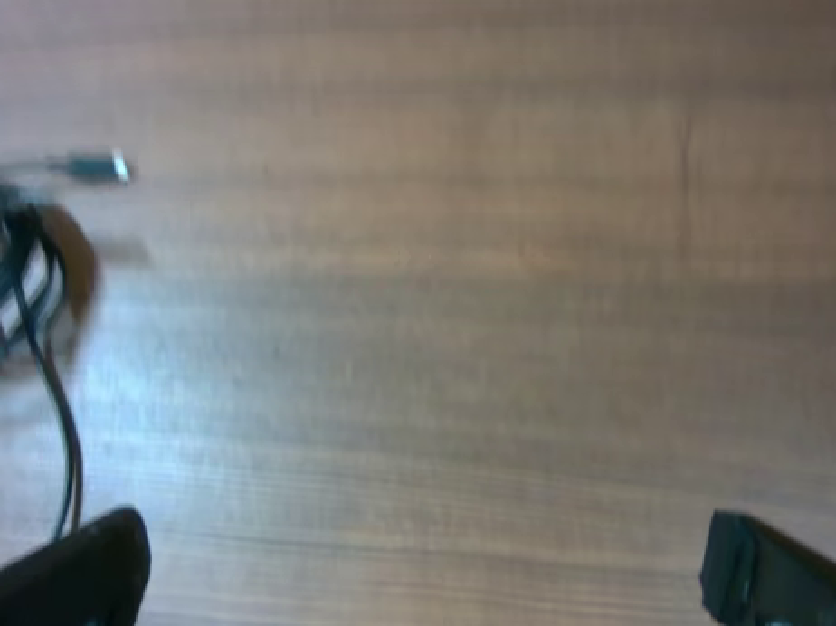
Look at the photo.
To grab the small connector at (x=98, y=169), do I steer left or right? Left.
Give the along-axis distance from the fingertip plane to the small connector at (x=98, y=169). Spell it out. Twenty-five centimetres.
